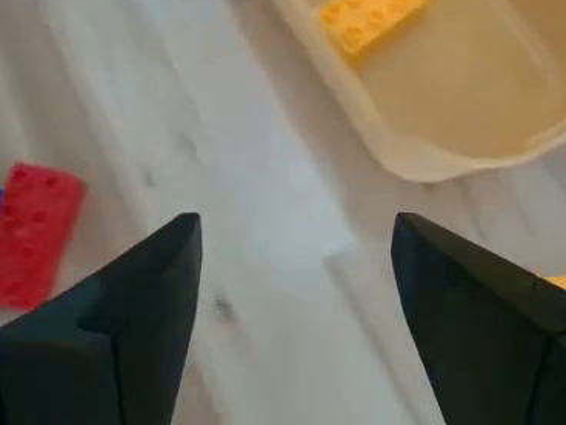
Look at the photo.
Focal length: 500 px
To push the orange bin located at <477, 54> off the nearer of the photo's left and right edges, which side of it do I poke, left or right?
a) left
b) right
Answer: a) left
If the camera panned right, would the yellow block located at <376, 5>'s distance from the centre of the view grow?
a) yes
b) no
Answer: b) no
